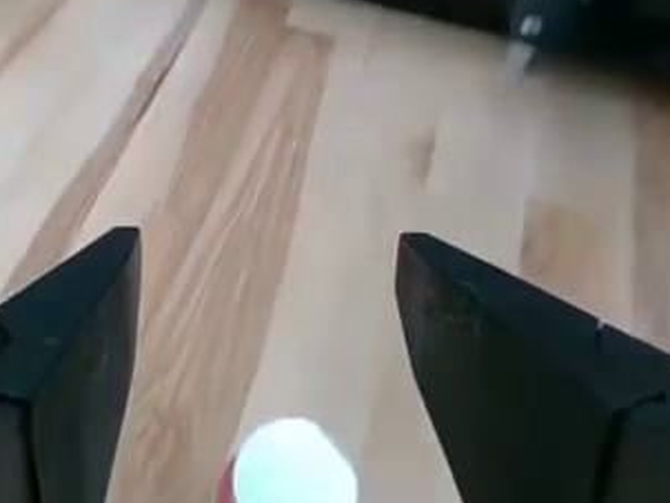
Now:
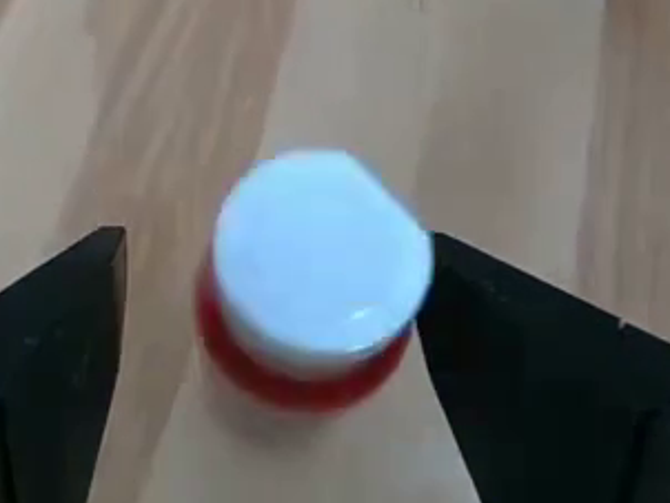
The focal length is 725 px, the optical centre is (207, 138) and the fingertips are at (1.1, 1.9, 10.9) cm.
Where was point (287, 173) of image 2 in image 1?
[277, 439]
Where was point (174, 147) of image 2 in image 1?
[193, 367]
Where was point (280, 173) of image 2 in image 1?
[273, 438]
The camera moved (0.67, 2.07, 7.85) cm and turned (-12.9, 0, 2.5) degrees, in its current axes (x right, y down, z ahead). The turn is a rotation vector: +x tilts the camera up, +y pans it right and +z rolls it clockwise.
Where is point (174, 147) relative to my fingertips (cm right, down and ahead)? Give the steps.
Match in image 1: (193, 367)
Lens distortion: small
Without the rotation = (193, 367) rotated by (12.9, 0, -2.5) degrees = (200, 197)
Shift in y = 197 - 147 = 50 px
Pixels from centre = 197 - 138 = 59 px
Depth = (focal length × move down - pixels from centre × move ahead) / shift = (725 × 2.07 - 59 × 7.85) / 50 = (1500.75 - 463.15) / 50 = 1037.6 / 50 = 20.8 cm
Right of the camera = (x - centre x) × depth / focal length = (174 - 207) × 20.8 / 725 = -0.9 cm
Down from the camera = (y - centre y) × depth / focal length = (147 - 138) × 20.8 / 725 = 0.3 cm
Offset = (right, down, depth) - fingertips = (-0.9, 0.3, 20.8) - (1.1, 1.9, 10.9) = (-2.0, -1.6, 9.9) cm
Is that point where the fingertips would close? no
